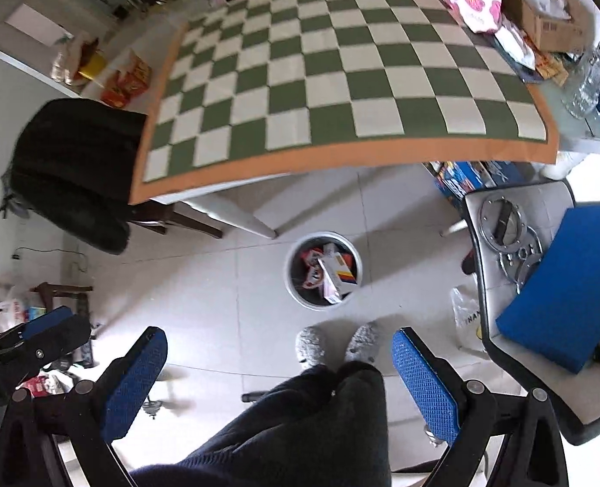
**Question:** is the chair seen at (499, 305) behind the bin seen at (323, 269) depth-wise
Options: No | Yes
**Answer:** No

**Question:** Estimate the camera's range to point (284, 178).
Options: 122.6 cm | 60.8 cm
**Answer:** 122.6 cm

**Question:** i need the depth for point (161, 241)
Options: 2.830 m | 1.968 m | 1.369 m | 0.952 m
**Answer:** 1.369 m

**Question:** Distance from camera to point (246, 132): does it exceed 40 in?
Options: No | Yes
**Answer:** No

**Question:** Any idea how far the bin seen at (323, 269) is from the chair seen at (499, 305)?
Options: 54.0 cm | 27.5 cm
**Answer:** 54.0 cm

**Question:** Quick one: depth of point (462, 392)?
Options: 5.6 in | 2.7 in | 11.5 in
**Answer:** 2.7 in

